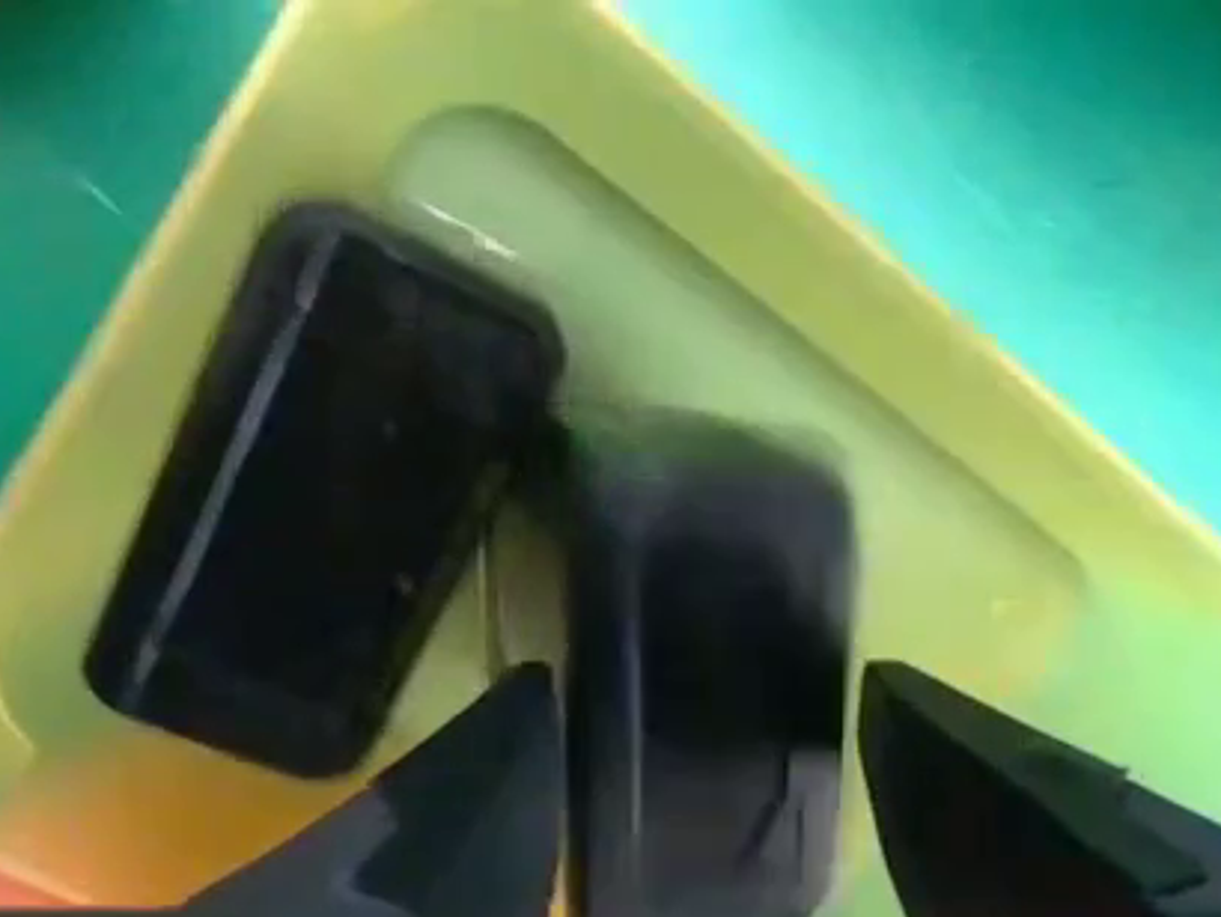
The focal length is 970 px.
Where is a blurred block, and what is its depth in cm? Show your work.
Location: (689, 742)
Edges: (566, 685), (843, 682)
Size in pixels = √((843 - 566)² + (685 - 682)²) = 277 px
Actual size ≈ 3.2 cm
Depth = focal length × actual size / size in pixels = 970 × 3.2 / 277 = 11.2 cm
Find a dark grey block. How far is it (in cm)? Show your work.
Location: (689, 671)
Edges: (567, 684), (844, 684)
Size in pixels = 844 - 567 = 277 px
Actual size ≈ 3.2 cm
Depth = focal length × actual size / size in pixels = 970 × 3.2 / 277 = 11.2 cm
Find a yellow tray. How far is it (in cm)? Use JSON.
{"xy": [1094, 510], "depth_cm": 20.6}
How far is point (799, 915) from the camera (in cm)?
11.5
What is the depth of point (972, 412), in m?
0.196
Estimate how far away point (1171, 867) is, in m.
0.061
